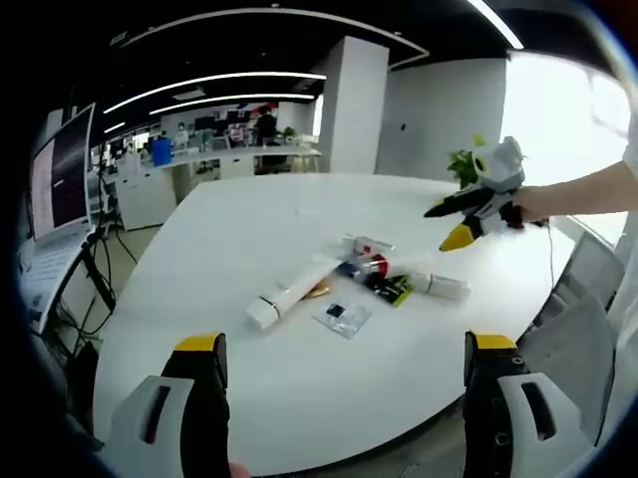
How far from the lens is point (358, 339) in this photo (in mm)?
262

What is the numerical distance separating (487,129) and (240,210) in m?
2.565

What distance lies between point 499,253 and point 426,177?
8.243ft

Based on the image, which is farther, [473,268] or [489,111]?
[489,111]

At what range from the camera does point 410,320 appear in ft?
0.972

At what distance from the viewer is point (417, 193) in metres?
1.000

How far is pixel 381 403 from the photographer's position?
18.1 cm

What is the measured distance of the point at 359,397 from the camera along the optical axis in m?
0.188

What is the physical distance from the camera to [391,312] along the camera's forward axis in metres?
0.310

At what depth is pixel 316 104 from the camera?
482.2 cm

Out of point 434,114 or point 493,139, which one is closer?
point 493,139

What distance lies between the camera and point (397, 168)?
124.56 inches

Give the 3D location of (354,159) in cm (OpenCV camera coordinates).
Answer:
(20.0, -120.0, 279.2)

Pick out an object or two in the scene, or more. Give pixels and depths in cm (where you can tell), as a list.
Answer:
- monitor (62,178)
- round white table (299,229): 52.1 cm

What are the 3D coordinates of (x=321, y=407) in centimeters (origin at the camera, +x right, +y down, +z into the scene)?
(-2.0, 17.2, 17.4)

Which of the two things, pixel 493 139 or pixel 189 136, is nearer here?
pixel 493 139

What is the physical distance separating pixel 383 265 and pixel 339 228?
8.72 inches

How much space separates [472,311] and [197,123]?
5.860 m
